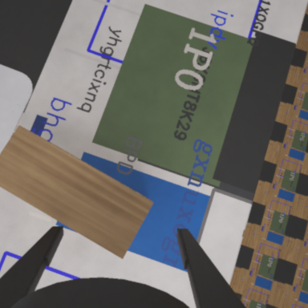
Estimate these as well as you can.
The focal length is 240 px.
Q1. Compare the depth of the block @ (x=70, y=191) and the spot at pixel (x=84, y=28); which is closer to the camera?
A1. The block @ (x=70, y=191) is nearer the lens.

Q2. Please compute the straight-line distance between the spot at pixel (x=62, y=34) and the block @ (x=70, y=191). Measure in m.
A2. That's roughly 0.167 m.

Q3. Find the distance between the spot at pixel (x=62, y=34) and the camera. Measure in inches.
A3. Its depth is about 9.2 in.

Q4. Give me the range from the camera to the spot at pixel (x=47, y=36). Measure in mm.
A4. The depth is 231 mm.

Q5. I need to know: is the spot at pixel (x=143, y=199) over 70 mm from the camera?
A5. yes

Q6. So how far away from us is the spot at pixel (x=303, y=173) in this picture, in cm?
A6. Its depth is about 95.5 cm.

